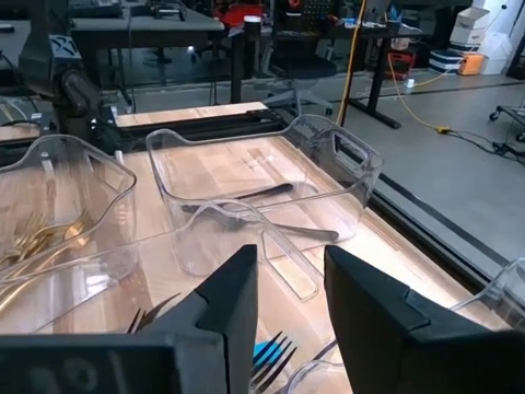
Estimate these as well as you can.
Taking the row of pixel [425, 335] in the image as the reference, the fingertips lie above it.
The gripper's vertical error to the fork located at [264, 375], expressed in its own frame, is 0.186 m down.
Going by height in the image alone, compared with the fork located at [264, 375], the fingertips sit higher.
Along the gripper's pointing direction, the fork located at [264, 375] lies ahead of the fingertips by 0.126 m.
